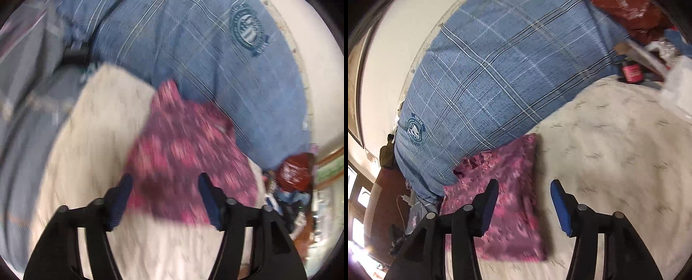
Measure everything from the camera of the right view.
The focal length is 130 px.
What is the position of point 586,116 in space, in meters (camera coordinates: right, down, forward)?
(0.116, -0.054, 0.214)

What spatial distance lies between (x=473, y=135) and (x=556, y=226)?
0.32m

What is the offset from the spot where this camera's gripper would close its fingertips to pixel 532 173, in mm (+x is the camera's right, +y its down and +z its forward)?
(17, 12, 107)

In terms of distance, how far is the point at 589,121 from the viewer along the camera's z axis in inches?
8.04

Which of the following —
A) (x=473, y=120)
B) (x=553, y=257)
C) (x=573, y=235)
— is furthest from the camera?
(x=473, y=120)

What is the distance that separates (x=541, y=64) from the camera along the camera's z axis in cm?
24.5

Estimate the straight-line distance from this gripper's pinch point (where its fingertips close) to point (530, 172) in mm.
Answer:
107

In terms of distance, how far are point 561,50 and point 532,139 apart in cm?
21.0

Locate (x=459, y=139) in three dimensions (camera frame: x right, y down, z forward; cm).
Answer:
(-19.8, -2.2, 38.5)

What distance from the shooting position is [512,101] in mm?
301

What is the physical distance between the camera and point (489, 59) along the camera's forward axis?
0.837 ft

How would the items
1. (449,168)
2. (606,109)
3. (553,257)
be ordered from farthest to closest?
(449,168)
(606,109)
(553,257)

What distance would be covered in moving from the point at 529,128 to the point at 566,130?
0.391ft

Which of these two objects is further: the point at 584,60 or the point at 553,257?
the point at 584,60

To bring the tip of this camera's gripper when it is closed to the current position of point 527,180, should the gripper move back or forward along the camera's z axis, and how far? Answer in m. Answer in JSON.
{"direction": "forward", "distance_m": 0.096}

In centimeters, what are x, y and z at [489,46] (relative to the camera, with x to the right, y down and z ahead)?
(-7.5, -23.3, 23.7)

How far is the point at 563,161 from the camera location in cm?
20.6

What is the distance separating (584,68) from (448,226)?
335 millimetres

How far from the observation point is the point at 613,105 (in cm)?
17.7

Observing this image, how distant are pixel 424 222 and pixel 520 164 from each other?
19.8 centimetres

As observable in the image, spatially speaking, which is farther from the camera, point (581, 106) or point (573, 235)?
point (581, 106)

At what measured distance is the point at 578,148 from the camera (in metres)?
0.20

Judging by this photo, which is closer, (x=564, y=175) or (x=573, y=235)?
(x=573, y=235)

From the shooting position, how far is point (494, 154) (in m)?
0.35

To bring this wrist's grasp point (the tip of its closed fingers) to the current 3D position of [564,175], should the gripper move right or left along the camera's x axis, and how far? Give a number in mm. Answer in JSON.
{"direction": "right", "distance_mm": 64}

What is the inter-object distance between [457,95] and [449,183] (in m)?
0.39

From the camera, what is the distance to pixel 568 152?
20.7 centimetres
